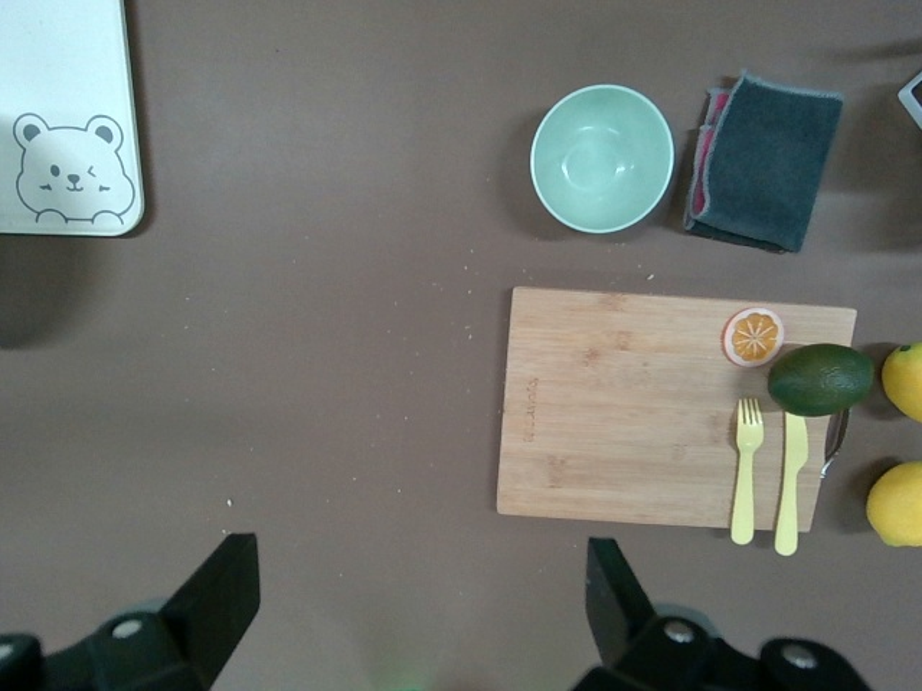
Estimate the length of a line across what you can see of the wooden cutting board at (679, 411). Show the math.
Physical size ≈ 27.6 cm
Opposite edges: (505, 401), (781, 417)
Size in pixels = √((781 - 505)² + (417 - 401)²) = 276 px
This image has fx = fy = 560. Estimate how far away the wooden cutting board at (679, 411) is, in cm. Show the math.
Distance = focal length · physical size / size in pixels = 560 · 27.6 / 276 = 56.0 cm
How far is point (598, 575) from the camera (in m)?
0.132
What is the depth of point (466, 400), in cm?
57.3
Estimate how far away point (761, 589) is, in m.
0.607
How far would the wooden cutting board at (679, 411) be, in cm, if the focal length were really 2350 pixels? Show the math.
Distance = focal length · physical size / size in pixels = 2350 · 27.6 / 276 = 235.0 cm
